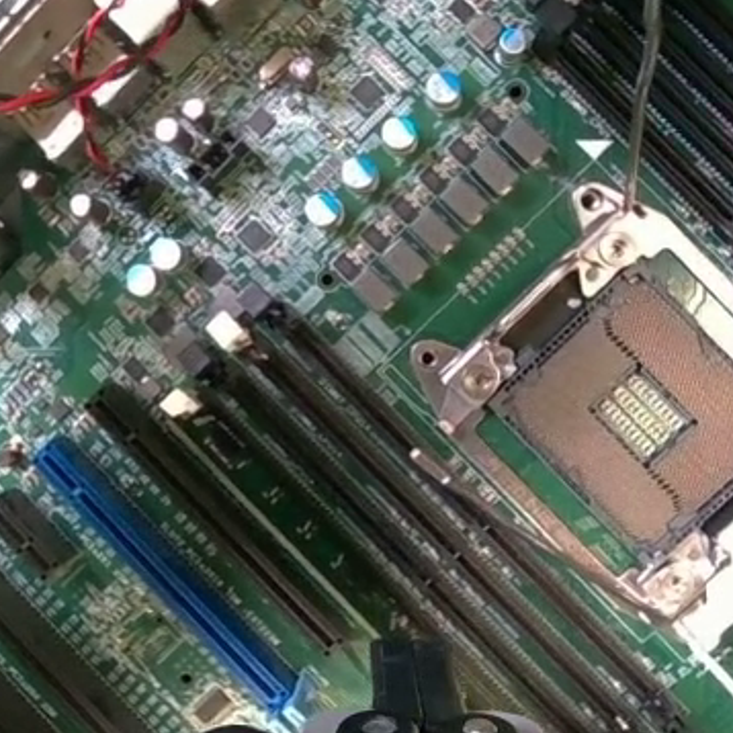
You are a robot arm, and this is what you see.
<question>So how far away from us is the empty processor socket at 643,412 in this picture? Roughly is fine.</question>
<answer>20 cm</answer>
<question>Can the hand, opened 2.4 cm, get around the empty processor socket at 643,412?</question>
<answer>no</answer>
